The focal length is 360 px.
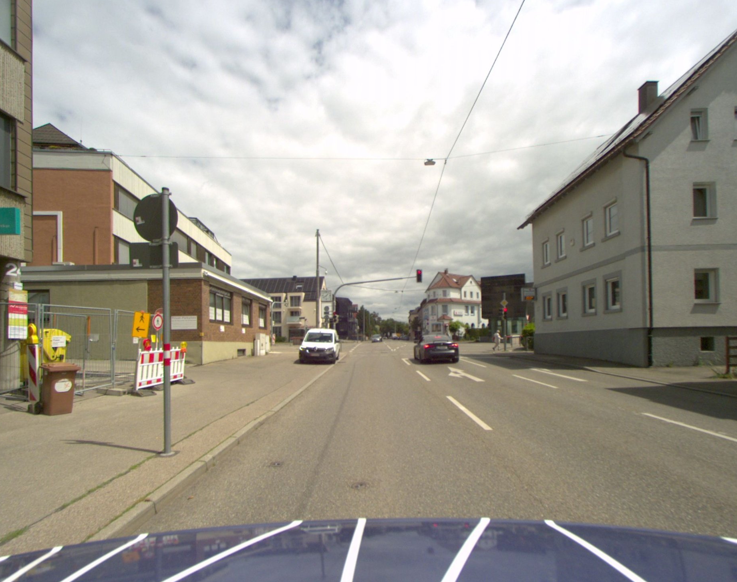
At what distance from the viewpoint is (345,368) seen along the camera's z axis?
16962 millimetres

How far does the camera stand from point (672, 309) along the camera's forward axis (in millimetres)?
13411

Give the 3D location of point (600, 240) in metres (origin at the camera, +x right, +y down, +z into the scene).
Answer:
(10.08, -2.10, 16.42)

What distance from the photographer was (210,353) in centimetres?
1669

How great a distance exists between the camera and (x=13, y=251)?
783 cm

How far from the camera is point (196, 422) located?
6.35 m

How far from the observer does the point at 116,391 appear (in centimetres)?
911

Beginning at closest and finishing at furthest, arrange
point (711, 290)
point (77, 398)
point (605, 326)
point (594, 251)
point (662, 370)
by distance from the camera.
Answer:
point (77, 398) < point (662, 370) < point (711, 290) < point (605, 326) < point (594, 251)

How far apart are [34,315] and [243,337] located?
15.0m

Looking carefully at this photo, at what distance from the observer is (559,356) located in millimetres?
18955

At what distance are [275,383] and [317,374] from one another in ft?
9.08

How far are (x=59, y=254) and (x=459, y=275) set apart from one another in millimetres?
66362

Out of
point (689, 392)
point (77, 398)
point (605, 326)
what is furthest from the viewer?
point (605, 326)

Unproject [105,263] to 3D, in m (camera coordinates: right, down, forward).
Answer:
(-14.18, -1.40, 19.74)

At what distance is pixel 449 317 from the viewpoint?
67806mm

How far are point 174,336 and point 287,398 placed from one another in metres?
9.74

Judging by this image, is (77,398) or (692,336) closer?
(77,398)

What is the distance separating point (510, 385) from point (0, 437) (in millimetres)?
11132

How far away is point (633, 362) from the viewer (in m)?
13.8

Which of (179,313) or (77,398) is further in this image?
(179,313)

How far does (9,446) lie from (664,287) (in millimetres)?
18233

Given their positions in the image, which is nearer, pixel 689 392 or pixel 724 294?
pixel 689 392

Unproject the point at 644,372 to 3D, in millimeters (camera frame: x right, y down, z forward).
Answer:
(9787, 2927, 12829)
